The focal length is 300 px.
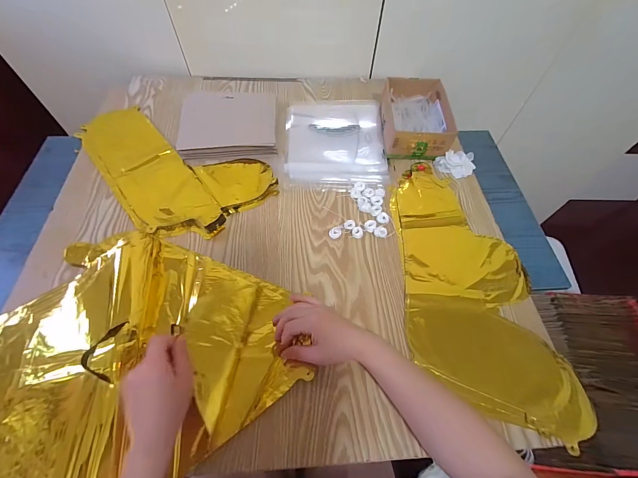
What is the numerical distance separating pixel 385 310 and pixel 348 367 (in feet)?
0.337

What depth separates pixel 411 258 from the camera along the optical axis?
0.512 m

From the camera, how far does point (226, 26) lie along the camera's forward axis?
0.672m

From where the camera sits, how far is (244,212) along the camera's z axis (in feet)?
1.797

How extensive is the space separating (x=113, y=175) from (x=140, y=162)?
54 millimetres

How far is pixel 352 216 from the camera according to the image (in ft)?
1.809

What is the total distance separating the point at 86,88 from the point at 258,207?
30.77 inches

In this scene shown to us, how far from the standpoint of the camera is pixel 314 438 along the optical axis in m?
0.371

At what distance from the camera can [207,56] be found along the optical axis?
727 mm

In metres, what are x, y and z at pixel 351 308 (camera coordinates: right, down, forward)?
(0.051, 0.108, 0.462)

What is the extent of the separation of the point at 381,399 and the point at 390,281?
172 millimetres

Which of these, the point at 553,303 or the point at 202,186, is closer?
the point at 202,186

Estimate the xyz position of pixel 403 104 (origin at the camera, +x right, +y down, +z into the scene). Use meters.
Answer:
(0.190, -0.305, 0.672)

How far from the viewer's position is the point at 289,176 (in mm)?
597

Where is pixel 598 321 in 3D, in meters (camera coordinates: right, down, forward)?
(0.712, 0.211, 0.759)

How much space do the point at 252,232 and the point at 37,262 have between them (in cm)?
34.5

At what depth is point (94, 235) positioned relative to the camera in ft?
1.685

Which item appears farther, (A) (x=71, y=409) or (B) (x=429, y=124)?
(B) (x=429, y=124)

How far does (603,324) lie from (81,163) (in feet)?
4.163

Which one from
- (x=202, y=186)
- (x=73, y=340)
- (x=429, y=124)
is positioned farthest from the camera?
(x=429, y=124)

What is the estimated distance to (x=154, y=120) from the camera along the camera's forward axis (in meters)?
0.670

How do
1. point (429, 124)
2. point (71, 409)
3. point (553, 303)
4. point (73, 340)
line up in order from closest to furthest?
point (71, 409)
point (73, 340)
point (429, 124)
point (553, 303)
